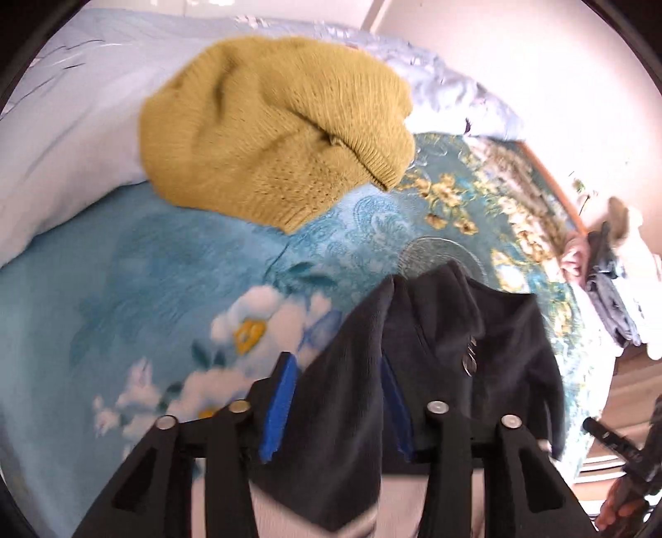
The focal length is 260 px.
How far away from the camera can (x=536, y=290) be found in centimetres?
31.6

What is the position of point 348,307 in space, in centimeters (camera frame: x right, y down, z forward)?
(1.3, 1.8, 21.7)

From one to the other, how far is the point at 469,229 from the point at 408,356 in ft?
0.734

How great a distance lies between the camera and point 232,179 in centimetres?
22.5

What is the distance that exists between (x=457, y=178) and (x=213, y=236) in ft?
1.244

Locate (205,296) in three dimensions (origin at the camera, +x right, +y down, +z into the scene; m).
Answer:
(-0.103, 0.008, 0.187)

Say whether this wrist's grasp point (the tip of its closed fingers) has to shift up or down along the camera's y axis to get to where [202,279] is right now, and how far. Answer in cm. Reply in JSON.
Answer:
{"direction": "up", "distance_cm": 4.1}

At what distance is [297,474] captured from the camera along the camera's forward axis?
126mm

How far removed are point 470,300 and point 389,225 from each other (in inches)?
4.68

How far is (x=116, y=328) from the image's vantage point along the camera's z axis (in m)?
0.153

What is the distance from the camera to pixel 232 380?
169 millimetres

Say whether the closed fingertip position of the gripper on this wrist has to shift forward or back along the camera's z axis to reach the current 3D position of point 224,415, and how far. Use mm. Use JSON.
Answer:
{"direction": "back", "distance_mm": 61}

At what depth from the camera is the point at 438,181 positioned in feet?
1.117

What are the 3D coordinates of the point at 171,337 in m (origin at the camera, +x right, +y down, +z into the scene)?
(-0.124, 0.040, 0.167)

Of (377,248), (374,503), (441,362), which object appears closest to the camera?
(374,503)

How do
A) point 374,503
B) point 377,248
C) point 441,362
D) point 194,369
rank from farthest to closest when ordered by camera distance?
point 377,248 > point 441,362 > point 194,369 > point 374,503

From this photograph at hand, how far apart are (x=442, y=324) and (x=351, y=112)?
25.6 centimetres

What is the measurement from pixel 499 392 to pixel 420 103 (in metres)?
0.495

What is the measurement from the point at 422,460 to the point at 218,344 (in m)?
0.162

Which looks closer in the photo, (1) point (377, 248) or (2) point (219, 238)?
(2) point (219, 238)

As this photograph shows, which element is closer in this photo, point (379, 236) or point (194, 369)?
point (194, 369)

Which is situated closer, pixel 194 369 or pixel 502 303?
pixel 194 369

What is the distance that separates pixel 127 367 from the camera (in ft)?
0.476

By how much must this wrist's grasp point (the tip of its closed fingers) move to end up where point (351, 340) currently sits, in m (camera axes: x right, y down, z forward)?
(0.014, 0.003, 0.046)

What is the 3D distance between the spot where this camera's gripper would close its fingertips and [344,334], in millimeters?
51

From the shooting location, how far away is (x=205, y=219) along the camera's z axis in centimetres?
21.3

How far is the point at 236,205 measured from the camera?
222 mm
